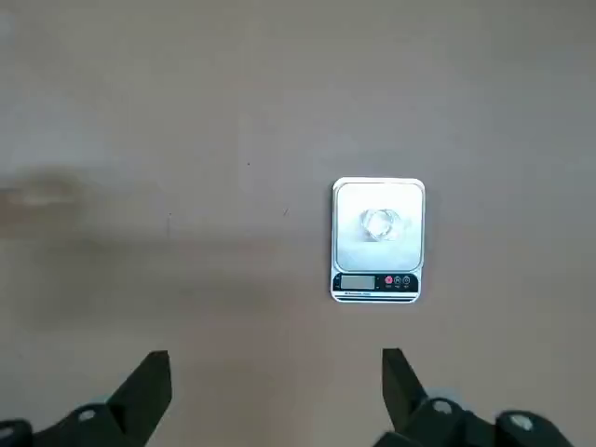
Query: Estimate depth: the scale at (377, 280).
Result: It's roughly 22.9 inches from the lens.
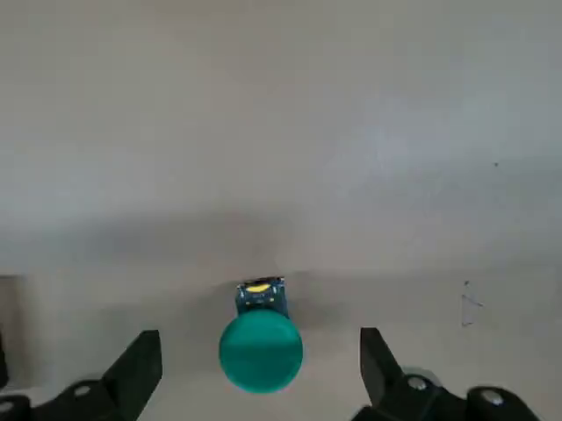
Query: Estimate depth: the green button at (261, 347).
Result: It's roughly 6.2 inches from the lens.
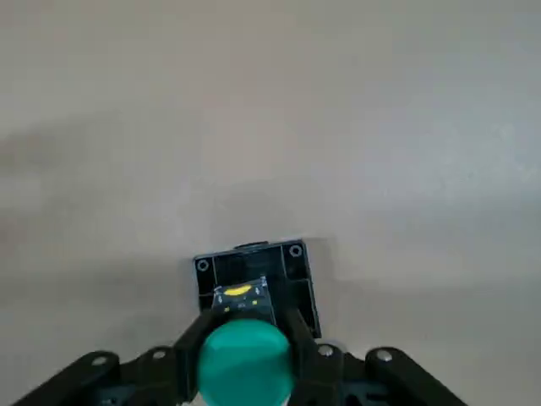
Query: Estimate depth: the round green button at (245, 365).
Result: It's roughly 4.9 inches from the lens.
